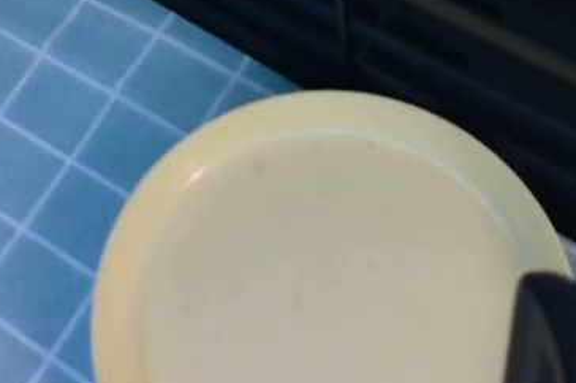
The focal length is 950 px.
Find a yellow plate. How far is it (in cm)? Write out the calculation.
Pixel: (314, 266)
Edge pixels: (100, 268), (567, 268)
Size in the image = 567 - 100 = 467 px
Real size ≈ 18.7 cm
Depth = focal length × real size / size in the image = 950 × 18.7 / 467 = 38.0 cm
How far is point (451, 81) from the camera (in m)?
0.446
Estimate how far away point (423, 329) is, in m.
0.393
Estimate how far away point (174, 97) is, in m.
0.475
